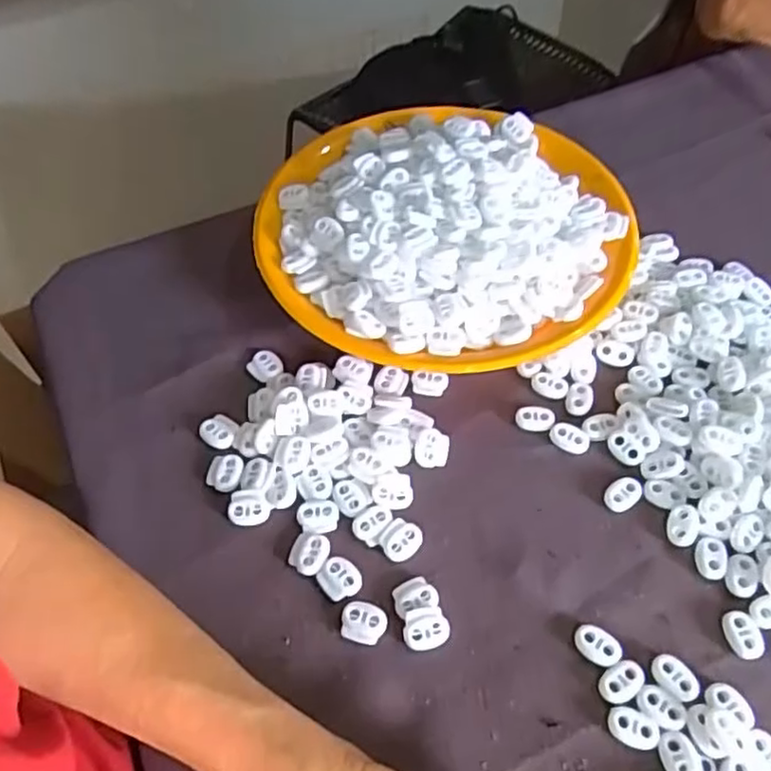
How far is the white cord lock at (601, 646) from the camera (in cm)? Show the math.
Endpoints: (576, 629), (617, 663)
Physical size ~ 2.6 cm
Apparent size = sqrt((617 - 576)**2 + (663 - 629)**2) = 53 px
Focal length ~ 690 px
Distance from the camera = focal length * physical size / apparent size = 690 * 2.6 / 53 = 33.8 cm
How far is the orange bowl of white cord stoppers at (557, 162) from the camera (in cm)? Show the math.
Endpoints: (251, 241), (638, 241)
Physical size ~ 25.3 cm
Apparent size = 638 - 251 = 387 px
Distance from the camera = focal length * physical size / apparent size = 690 * 25.3 / 387 = 45.1 cm
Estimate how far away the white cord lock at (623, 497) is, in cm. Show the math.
Endpoints: (603, 495), (642, 495)
Physical size ~ 2.1 cm
Apparent size = 642 - 603 = 39 px
Distance from the camera = focal length * physical size / apparent size = 690 * 2.1 / 39 = 37.2 cm
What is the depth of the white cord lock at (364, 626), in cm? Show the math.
Endpoints: (340, 623), (388, 623)
Physical size ~ 2.3 cm
Apparent size = 388 - 340 = 48 px
Distance from the camera = focal length * physical size / apparent size = 690 * 2.3 / 48 = 33.1 cm
